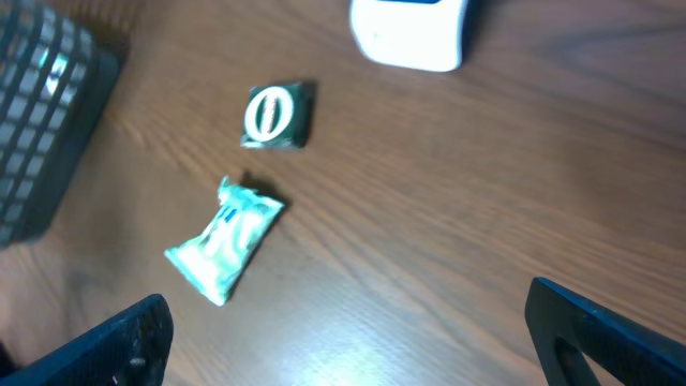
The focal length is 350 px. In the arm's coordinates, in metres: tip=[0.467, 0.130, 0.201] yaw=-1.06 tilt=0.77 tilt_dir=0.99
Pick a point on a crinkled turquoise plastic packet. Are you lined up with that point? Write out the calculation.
Crinkled turquoise plastic packet: pixel (210, 257)
Going straight down, the gripper lands at: (444, 290)
Offset right in the picture ≈ -0.214 m
Offset up in the picture ≈ 0.027 m
Picture right, in the arm's axes = (cos(yaw), sin(yaw)) = (cos(-1.06), sin(-1.06)) = (0.489, -0.872)
Picture up, in the arm's axes = (-sin(yaw), cos(yaw)) = (0.872, 0.489)
Move = offset right × picture right + offset up × picture up = -0.214 × (0.489, -0.872) + 0.027 × (0.872, 0.489) = (-0.081, 0.200) m
Target = tip + move = (0.467, 0.130) + (-0.081, 0.200) = (0.386, 0.330) m
Distance to move = √((-0.081)² + 0.200²) = 0.216 m
Lined up (within 0.02 m)? 0.216 ≥ 0.02, so no
